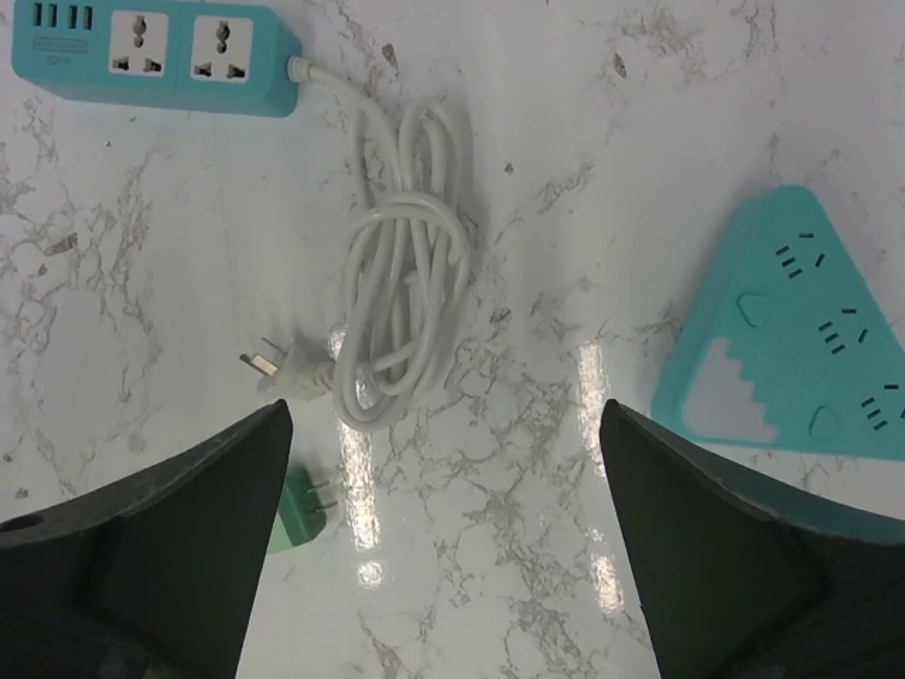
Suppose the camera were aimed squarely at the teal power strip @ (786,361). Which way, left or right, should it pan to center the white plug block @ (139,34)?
left

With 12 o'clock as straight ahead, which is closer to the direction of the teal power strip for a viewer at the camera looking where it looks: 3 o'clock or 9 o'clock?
3 o'clock

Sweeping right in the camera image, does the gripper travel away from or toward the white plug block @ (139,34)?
away from

